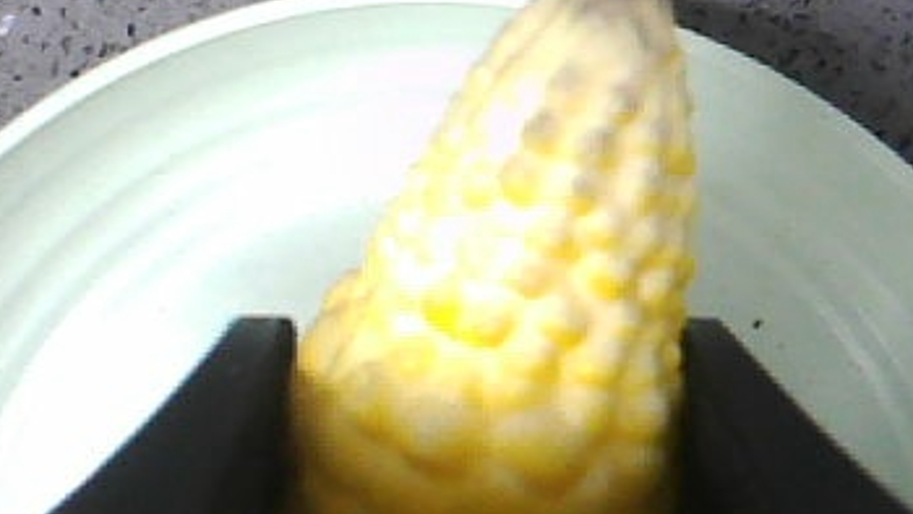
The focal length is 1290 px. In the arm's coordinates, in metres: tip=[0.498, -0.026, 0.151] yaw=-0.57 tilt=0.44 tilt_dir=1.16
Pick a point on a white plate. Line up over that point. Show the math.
White plate: at (196, 183)
Spot straight below the gripper: (476, 410)
Error right in the picture ≈ -0.051 m
Error up in the picture ≈ 0.020 m
Picture right, in the arm's axes = (cos(yaw), sin(yaw)) = (cos(-0.57), sin(-0.57)) = (0.842, -0.540)
Picture up, in the arm's axes = (-sin(yaw), cos(yaw)) = (0.540, 0.842)
Move = error right × picture right + error up × picture up = -0.051 × (0.842, -0.540) + 0.020 × (0.540, 0.842) = (-0.032, 0.044) m
New position = tip + move = (0.498, -0.026) + (-0.032, 0.044) = (0.466, 0.018) m
Length of the move = √((-0.032)² + 0.044²) = 0.054 m
Already lined up (within 0.02 m)? 0.054 ≥ 0.02, so no
